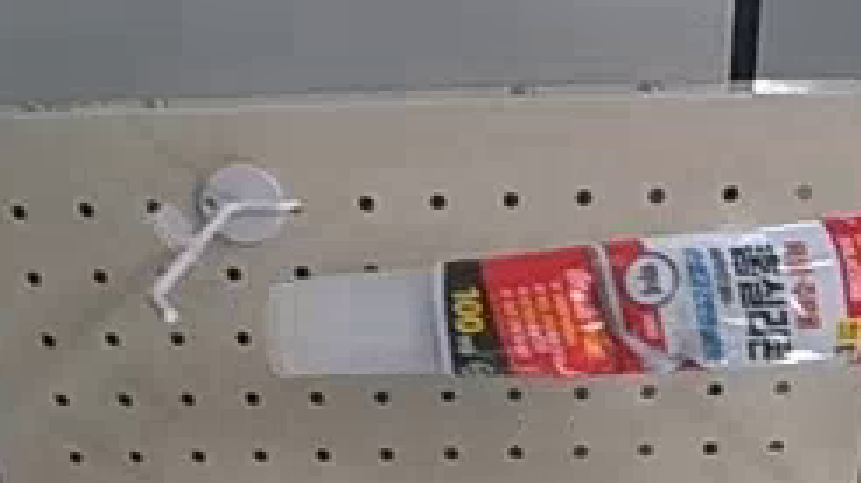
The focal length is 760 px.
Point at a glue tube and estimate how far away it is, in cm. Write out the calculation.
Pixel: (757, 295)
Opposite edges: (584, 246), (590, 375)
Apparent size = sqrt((590 - 584)^2 + (375 - 246)^2) = 129 px
Actual size: about 3.7 cm
Distance = focal length * actual size / apparent size = 760 * 3.7 / 129 = 21.8 cm
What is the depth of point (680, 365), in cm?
21.7
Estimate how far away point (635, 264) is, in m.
0.210
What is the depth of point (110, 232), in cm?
31.2
